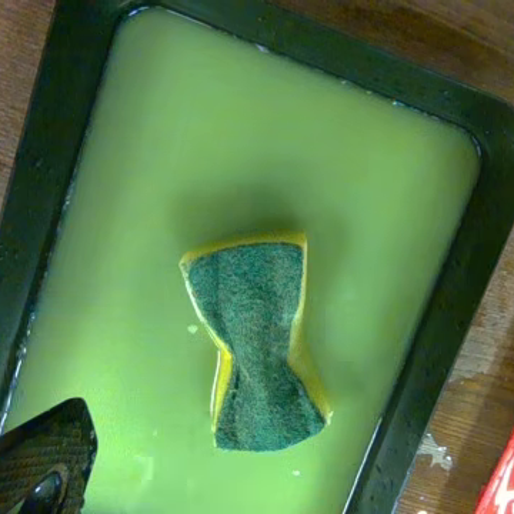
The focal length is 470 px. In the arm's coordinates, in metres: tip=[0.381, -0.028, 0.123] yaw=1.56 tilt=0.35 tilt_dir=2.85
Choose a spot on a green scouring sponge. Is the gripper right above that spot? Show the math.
Green scouring sponge: pixel (243, 273)
Spot straight below the gripper: (299, 306)
Offset right in the image: about -0.023 m
Offset up in the image: about 0.016 m
Image right, in the arm's axes = (cos(yaw), sin(yaw)) = (cos(1.56), sin(1.56)) = (0.011, 1.000)
Image up, in the arm's axes = (-sin(yaw), cos(yaw)) = (-1.000, 0.011)
Move = offset right * image right + offset up * image up = -0.023 * (0.011, 1.000) + 0.016 * (-1.000, 0.011) = (-0.016, -0.023) m
New position = tip + move = (0.381, -0.028) + (-0.016, -0.023) = (0.365, -0.051) m
Length of the move = sqrt((-0.016)^2 + (-0.023)^2) = 0.028 m
Lined up (within 0.02 m)? 0.028 >= 0.02, so no
